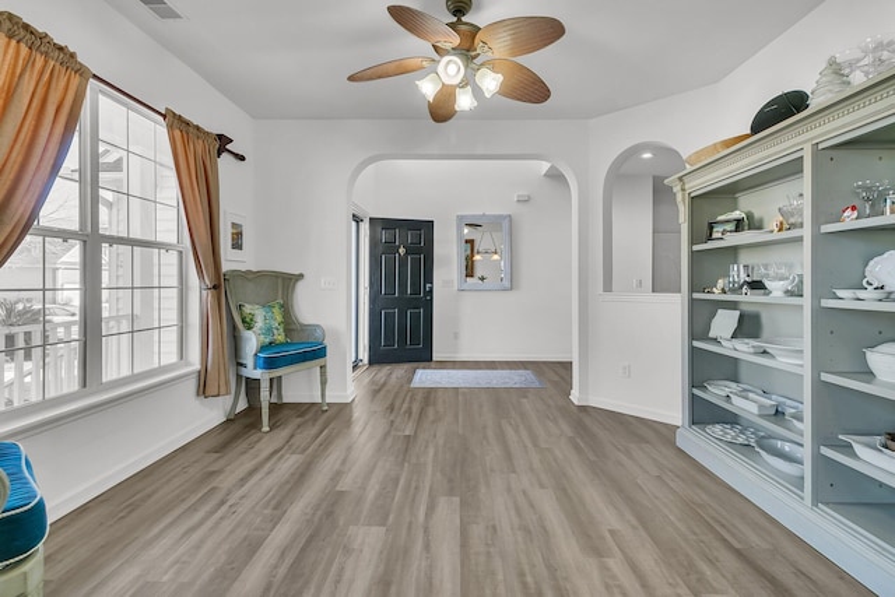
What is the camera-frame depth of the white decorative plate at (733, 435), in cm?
262.7
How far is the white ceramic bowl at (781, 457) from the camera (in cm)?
232.9
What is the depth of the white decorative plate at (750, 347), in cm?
239.6
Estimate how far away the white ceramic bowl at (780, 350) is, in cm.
215.9
